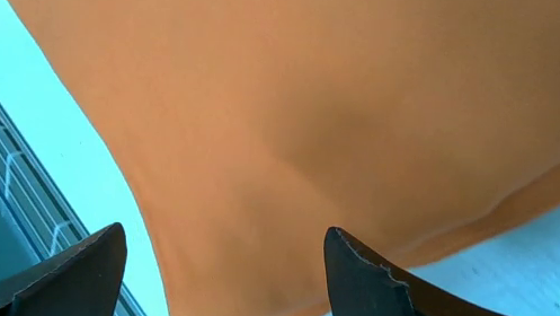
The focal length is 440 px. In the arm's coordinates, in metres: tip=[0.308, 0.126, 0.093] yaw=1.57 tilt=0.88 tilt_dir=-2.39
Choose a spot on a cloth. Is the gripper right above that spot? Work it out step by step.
Cloth: at (285, 75)
Where the gripper would land: (309, 200)
Error right in the picture ≈ -0.015 m
Error up in the picture ≈ 0.051 m
Picture right, in the arm's axes = (cos(yaw), sin(yaw)) = (cos(1.57), sin(1.57)) = (0.001, 1.000)
Picture up, in the arm's axes = (-sin(yaw), cos(yaw)) = (-1.000, 0.001)
Move = error right · picture right + error up · picture up = -0.015 · (0.001, 1.000) + 0.051 · (-1.000, 0.001) = (-0.051, -0.015) m
New position = tip + move = (0.308, 0.126) + (-0.051, -0.015) = (0.257, 0.111) m
Length of the move = √((-0.051)² + (-0.015)²) = 0.053 m
Lined up (within 0.02 m)? 0.053 ≥ 0.02, so no
